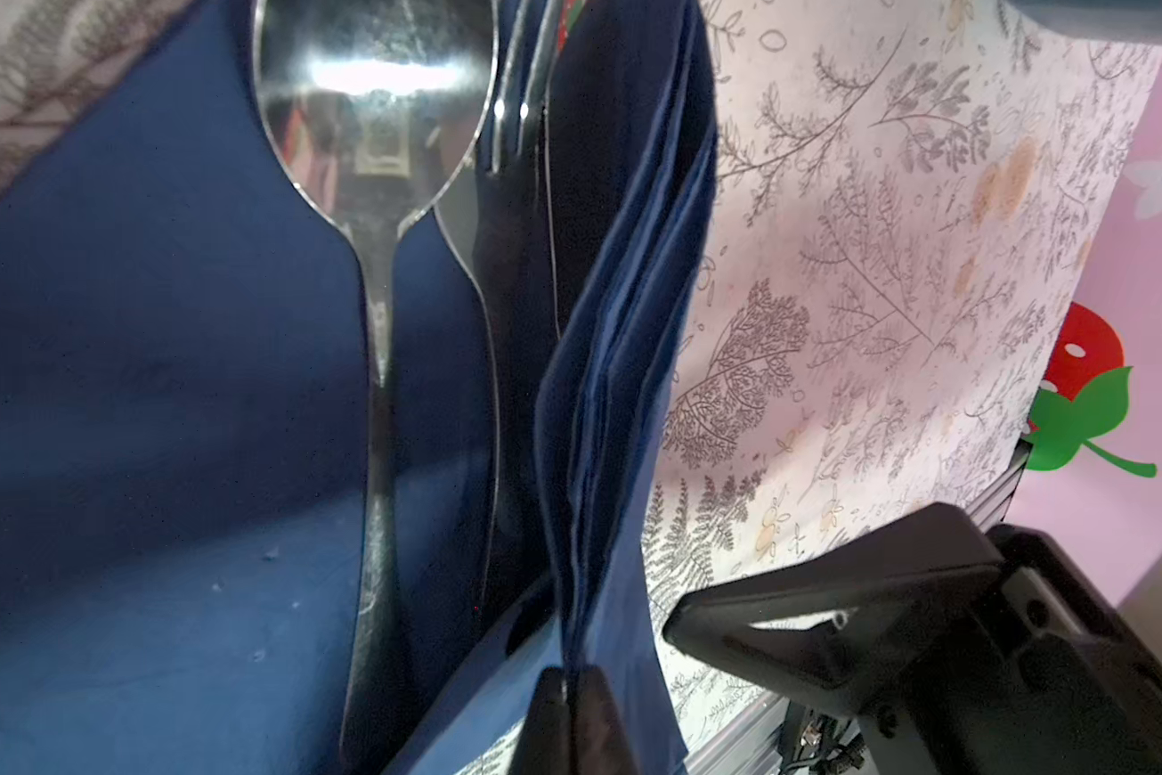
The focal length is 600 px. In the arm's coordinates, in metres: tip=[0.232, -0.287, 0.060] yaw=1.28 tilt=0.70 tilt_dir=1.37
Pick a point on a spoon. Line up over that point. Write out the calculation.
Spoon: pixel (377, 4)
Going straight down, the gripper lands at: (425, 540)
Error right in the image ≈ -0.003 m
Error up in the image ≈ 0.093 m
Image right, in the arm's axes = (cos(yaw), sin(yaw)) = (cos(1.28), sin(1.28)) = (0.287, 0.958)
Image up, in the arm's axes = (-sin(yaw), cos(yaw)) = (-0.958, 0.287)
Move = error right × image right + error up × image up = -0.003 × (0.287, 0.958) + 0.093 × (-0.958, 0.287) = (-0.090, 0.024) m
New position = tip + move = (0.232, -0.287) + (-0.090, 0.024) = (0.142, -0.263) m
Length of the move = √((-0.090)² + 0.024²) = 0.093 m
Lined up to begin with (within 0.02 m)? 0.093 ≥ 0.02, so no
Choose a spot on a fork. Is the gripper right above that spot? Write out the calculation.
Fork: pixel (489, 211)
Going straight down, the gripper lands at: (425, 540)
Error right in the image ≈ 0.019 m
Error up in the image ≈ 0.063 m
Image right, in the arm's axes = (cos(yaw), sin(yaw)) = (cos(1.28), sin(1.28)) = (0.287, 0.958)
Image up, in the arm's axes = (-sin(yaw), cos(yaw)) = (-0.958, 0.287)
Move = error right × image right + error up × image up = 0.019 × (0.287, 0.958) + 0.063 × (-0.958, 0.287) = (-0.055, 0.036) m
New position = tip + move = (0.232, -0.287) + (-0.055, 0.036) = (0.177, -0.251) m
Length of the move = √((-0.055)² + 0.036²) = 0.066 m
Lined up (within 0.02 m)? 0.066 ≥ 0.02, so no
